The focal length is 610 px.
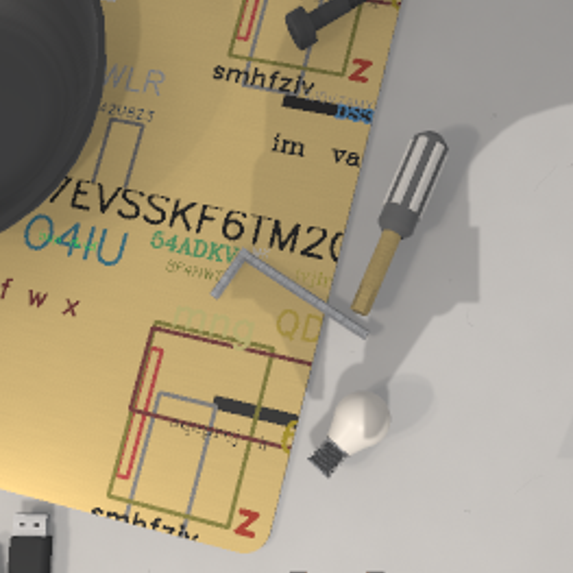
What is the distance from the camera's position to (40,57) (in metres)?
0.303

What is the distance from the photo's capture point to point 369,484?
0.235 metres

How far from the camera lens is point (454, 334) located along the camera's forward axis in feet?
0.808

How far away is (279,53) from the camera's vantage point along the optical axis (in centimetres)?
29.0

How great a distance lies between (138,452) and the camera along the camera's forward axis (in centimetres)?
25.1

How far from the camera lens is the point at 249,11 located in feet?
0.978

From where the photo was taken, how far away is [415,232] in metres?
0.261

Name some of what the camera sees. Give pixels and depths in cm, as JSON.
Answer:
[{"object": "bolt", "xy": [340, 5], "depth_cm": 27.9}, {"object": "hex key", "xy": [288, 286], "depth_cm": 25.6}, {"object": "screwdriver", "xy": [401, 210], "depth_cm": 24.8}, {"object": "bulb", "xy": [351, 430], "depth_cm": 22.2}]
